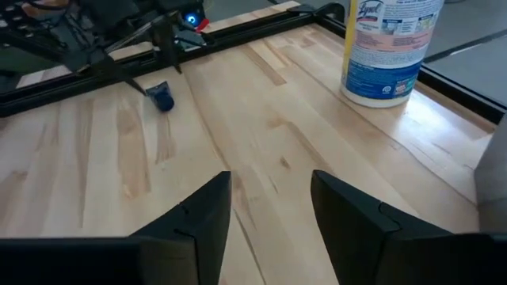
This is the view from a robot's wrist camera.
Check the distance from my fingertips to the jar. I need it in meters. Digits only. 0.299
